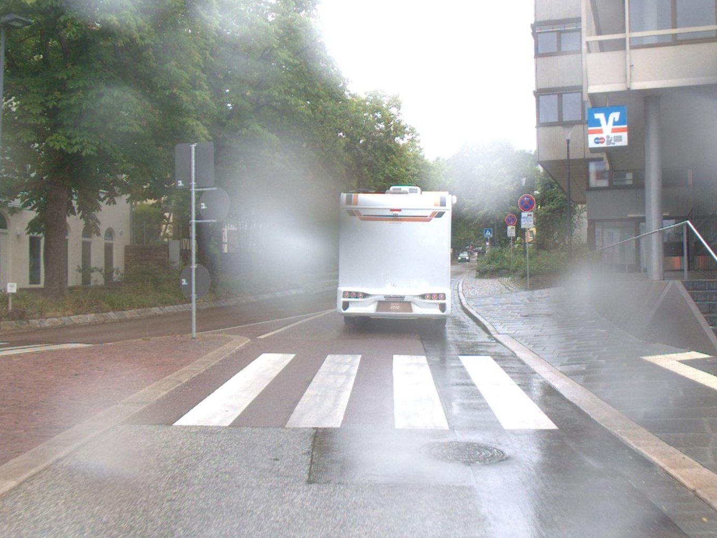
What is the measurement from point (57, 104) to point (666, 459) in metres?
17.2

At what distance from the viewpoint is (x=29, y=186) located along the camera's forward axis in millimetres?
22137

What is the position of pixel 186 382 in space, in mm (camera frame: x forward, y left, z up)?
(10222, 2032, -1277)

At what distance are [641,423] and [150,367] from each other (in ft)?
22.5

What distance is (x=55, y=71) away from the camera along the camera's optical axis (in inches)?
874

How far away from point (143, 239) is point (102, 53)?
64.9 feet

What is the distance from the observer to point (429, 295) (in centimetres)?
1621

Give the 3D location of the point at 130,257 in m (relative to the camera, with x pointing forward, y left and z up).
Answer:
(38.04, 10.03, 0.47)

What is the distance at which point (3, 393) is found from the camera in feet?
31.0

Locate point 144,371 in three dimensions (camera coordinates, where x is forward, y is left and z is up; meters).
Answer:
(11.47, 2.83, -1.29)

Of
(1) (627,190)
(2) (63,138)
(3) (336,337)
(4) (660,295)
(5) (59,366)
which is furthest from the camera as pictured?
(1) (627,190)

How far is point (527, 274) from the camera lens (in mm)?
32106

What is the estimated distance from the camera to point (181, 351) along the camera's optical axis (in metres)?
13.4

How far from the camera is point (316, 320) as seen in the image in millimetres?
19385

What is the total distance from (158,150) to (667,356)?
1469cm

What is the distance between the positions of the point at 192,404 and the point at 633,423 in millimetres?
4414

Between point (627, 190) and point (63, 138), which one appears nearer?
point (63, 138)

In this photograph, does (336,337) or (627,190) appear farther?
(627,190)

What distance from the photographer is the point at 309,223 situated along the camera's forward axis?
2280 inches

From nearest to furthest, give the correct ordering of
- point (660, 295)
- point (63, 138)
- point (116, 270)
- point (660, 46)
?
1. point (660, 46)
2. point (660, 295)
3. point (63, 138)
4. point (116, 270)

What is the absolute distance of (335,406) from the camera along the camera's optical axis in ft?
28.6

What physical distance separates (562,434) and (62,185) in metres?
18.4

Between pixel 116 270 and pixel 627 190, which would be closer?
pixel 116 270
